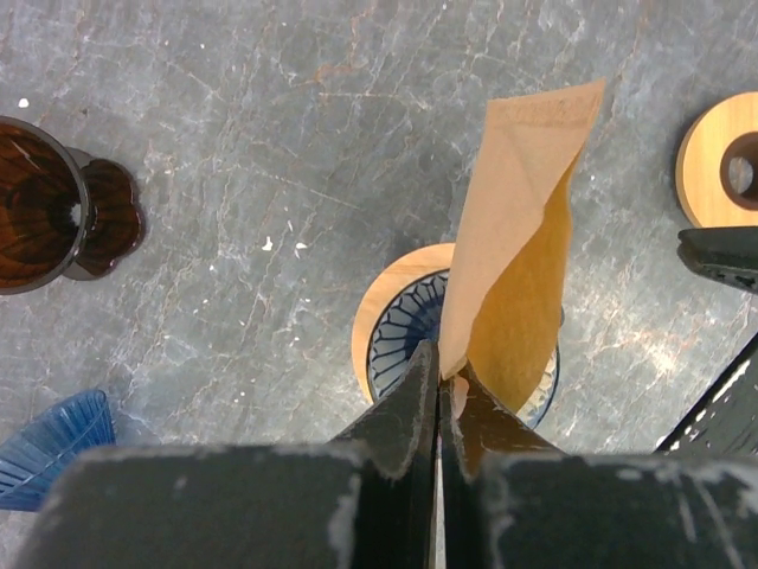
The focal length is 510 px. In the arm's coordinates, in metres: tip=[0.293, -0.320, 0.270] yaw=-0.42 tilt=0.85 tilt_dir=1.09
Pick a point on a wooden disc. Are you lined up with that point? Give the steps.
Wooden disc: at (757, 129)
Going straight down, the gripper lands at: (423, 300)
Offset right in the image ≈ 0.257 m
Offset up in the image ≈ 0.128 m
Image right, in the arm's axes = (cos(yaw), sin(yaw)) = (cos(-0.42), sin(-0.42)) = (0.913, -0.408)
Image up, in the arm's axes = (-sin(yaw), cos(yaw)) = (0.408, 0.913)
Move = offset right × image right + offset up × image up = 0.257 × (0.913, -0.408) + 0.128 × (0.408, 0.913) = (0.287, 0.012) m
Goal = tip + move = (0.293, -0.320) + (0.287, 0.012) = (0.580, -0.308) m
Distance to move = √(0.287² + 0.012²) = 0.287 m
Lined up (within 0.02 m)? 0.287 ≥ 0.02, so no
